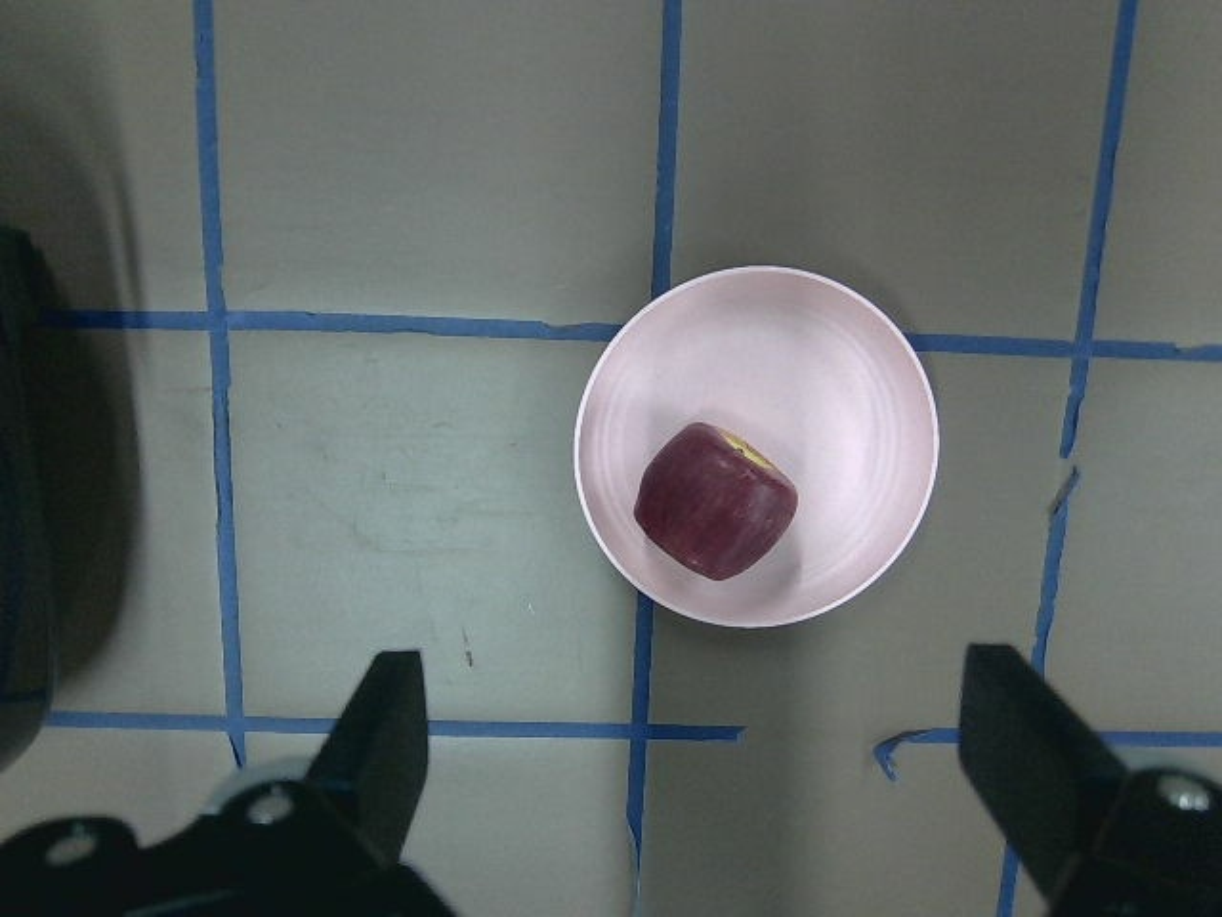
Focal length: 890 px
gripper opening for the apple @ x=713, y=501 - 7.5 centimetres
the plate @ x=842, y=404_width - 19.7 centimetres
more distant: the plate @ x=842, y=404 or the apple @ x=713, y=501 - the plate
